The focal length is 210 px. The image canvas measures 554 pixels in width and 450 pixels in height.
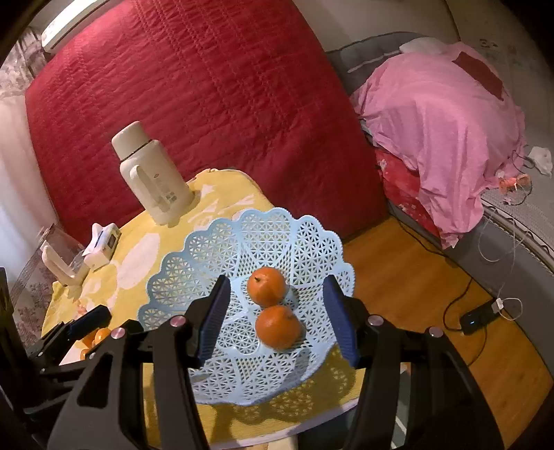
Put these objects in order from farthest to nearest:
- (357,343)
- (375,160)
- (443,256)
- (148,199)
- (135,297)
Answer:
(375,160) → (443,256) → (148,199) → (135,297) → (357,343)

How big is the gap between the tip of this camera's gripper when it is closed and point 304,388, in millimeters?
101

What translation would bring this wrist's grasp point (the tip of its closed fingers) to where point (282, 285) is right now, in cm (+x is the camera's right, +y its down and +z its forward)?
(0.6, 1.8, 6.3)

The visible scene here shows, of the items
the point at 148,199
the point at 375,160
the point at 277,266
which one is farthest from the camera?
the point at 375,160

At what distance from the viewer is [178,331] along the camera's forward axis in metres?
0.07

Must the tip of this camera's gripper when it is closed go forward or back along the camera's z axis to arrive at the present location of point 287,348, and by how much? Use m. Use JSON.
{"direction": "forward", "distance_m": 0.037}

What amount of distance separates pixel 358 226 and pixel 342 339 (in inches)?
46.60

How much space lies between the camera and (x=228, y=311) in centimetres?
21.8

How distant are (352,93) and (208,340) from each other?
1.43 meters

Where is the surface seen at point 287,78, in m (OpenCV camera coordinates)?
(0.060, -0.712, 0.846)

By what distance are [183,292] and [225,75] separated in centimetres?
96.7

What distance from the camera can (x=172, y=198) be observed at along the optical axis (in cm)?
44.4

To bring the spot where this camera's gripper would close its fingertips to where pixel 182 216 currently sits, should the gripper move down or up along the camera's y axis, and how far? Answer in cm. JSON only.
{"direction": "up", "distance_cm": 6.0}

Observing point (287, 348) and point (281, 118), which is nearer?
point (287, 348)

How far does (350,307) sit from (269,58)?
110.9 cm

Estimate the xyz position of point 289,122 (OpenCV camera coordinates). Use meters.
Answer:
(0.068, -0.491, 0.915)

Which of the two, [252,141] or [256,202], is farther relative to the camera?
[252,141]

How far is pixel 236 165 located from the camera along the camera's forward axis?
3.063ft

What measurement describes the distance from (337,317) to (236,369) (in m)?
0.13

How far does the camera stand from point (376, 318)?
2.91 inches

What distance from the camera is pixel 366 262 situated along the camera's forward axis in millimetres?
1020

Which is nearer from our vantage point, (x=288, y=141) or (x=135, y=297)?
(x=135, y=297)

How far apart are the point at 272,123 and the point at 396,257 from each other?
903 millimetres

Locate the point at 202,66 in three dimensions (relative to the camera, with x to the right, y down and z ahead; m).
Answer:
(-0.339, -0.750, 0.748)

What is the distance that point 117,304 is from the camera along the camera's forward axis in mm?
300

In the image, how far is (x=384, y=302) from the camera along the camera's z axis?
82.5 centimetres

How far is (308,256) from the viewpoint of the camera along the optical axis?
22.3 centimetres
